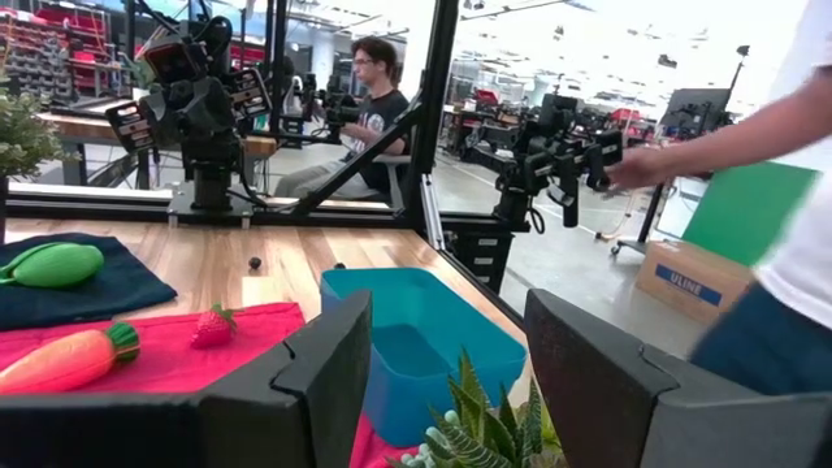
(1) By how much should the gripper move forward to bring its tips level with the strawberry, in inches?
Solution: 9.6
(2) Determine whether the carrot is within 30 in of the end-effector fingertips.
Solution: Yep.
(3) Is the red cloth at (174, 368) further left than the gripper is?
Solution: Yep.
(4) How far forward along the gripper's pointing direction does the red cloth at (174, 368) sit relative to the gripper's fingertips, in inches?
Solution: 7.8
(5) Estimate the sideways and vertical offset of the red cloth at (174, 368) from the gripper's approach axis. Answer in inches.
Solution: left: 8.6 and down: 6.7
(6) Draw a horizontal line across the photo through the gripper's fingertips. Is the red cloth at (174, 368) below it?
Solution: Yep.
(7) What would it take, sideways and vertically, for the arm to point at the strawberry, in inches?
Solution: left: 7.9 and down: 6.1
